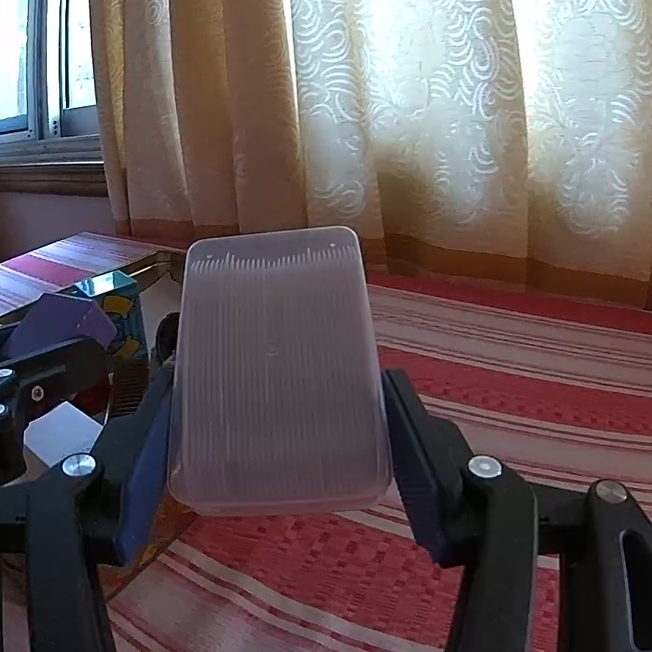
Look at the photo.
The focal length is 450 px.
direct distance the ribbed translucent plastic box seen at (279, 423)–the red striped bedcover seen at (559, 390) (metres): 0.273
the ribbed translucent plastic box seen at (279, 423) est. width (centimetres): 5.0
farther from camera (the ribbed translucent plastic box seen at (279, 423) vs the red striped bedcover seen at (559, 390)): red striped bedcover
